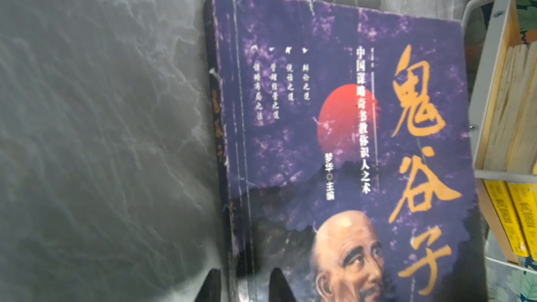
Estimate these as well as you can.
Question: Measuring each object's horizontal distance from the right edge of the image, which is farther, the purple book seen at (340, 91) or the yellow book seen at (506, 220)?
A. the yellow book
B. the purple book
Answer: B.

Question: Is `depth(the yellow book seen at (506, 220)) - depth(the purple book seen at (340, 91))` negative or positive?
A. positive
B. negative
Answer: A.

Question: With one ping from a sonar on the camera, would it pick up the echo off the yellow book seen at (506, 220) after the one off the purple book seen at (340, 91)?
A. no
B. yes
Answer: B.

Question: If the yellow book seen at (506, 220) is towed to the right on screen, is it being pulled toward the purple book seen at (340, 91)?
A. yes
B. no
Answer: B.

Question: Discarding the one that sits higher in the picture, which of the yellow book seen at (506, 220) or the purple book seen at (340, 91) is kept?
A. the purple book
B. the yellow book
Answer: B.

